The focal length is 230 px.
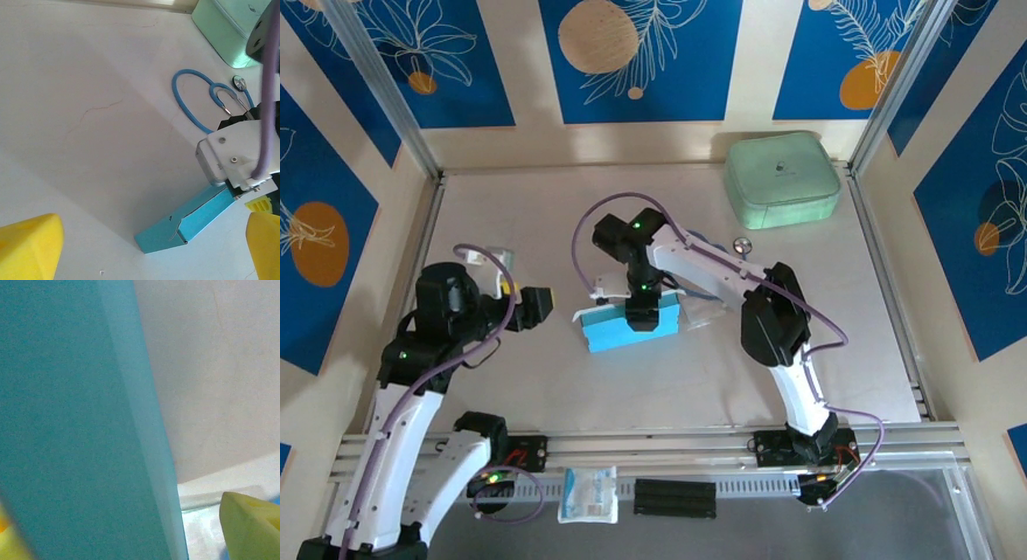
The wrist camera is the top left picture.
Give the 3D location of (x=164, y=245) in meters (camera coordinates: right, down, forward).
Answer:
(0.027, 0.118, 0.254)

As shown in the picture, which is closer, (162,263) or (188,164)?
(162,263)

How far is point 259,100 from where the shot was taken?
55.9 centimetres

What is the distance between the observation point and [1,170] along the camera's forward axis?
31.6cm

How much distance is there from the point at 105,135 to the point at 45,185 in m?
0.121

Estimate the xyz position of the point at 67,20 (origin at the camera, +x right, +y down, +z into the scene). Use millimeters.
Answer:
(-154, -254, 491)

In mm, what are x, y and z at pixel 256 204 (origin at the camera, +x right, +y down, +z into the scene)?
(131, 72, 251)

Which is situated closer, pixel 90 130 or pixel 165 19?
pixel 90 130

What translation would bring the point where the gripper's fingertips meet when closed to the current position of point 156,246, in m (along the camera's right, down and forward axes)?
(0.014, 0.093, 0.180)

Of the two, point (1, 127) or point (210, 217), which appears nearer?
point (210, 217)

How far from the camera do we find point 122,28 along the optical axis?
531 millimetres

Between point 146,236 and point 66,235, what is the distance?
104 millimetres

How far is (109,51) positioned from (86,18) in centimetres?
10.5

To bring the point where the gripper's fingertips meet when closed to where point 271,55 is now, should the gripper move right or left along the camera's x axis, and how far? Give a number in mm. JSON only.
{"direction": "right", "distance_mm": 75}

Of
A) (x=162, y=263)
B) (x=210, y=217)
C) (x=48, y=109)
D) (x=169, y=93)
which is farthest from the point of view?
(x=169, y=93)

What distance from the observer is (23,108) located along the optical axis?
1.205 feet

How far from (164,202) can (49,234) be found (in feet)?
0.955

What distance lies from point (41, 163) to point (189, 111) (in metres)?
0.287

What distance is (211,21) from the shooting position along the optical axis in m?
0.578

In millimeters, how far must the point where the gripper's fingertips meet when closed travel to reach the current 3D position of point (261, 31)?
151

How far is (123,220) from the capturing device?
0.330m

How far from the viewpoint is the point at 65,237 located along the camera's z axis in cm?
29.9

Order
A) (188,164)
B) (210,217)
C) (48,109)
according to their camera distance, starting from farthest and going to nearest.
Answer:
(188,164) → (48,109) → (210,217)

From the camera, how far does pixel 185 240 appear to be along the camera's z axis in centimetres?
20.9

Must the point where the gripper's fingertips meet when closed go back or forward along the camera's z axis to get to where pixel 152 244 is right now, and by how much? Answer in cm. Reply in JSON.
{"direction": "forward", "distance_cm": 19.0}

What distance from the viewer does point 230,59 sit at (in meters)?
0.574

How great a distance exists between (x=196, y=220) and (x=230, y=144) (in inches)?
3.15
